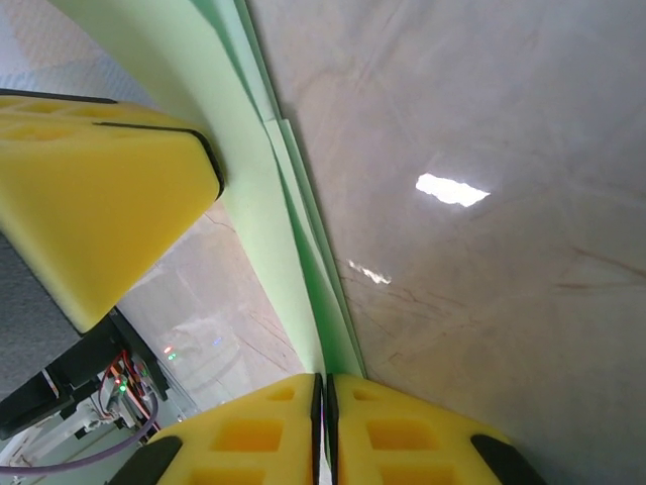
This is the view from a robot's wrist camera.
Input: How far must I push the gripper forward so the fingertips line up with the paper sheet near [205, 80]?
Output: 1.3 centimeters
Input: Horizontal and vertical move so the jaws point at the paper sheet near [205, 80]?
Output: 2.3 centimeters to the left and 6.7 centimeters up
